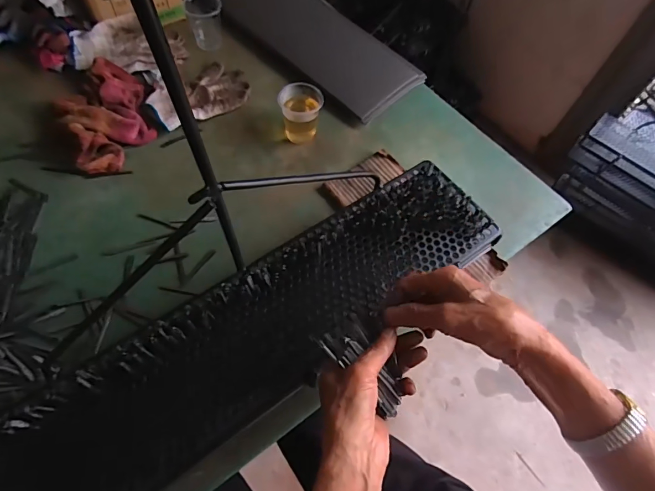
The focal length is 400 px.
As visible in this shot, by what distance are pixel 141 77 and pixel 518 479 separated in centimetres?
123.5

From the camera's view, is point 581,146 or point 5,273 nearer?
point 5,273

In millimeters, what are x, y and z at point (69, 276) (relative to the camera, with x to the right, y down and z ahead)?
(-332, 40, 511)

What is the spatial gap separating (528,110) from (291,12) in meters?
0.99

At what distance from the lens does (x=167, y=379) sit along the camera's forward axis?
1.332ft

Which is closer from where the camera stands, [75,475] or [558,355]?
[558,355]

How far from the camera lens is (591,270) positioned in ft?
4.16

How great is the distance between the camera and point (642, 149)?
114.3 cm

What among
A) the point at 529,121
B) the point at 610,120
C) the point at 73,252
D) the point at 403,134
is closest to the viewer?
the point at 73,252

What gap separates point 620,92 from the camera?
1.17m

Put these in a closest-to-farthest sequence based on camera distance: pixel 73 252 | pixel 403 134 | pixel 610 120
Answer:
1. pixel 73 252
2. pixel 403 134
3. pixel 610 120

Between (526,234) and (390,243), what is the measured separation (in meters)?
0.24

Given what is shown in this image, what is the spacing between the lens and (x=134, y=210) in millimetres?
572

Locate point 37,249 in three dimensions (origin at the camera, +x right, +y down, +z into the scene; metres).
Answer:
(-0.383, 0.005, 0.525)

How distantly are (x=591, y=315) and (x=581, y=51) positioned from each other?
2.607 ft

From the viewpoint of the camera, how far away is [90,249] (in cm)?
53.2

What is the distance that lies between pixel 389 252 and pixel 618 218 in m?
1.08

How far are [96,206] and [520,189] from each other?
637mm

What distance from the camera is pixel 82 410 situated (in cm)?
39.2

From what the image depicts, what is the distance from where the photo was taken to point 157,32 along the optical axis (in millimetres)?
207

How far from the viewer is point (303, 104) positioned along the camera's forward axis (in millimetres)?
619

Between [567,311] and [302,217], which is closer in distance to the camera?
[302,217]

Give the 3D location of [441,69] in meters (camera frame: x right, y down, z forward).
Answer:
(0.336, -0.520, 1.174)
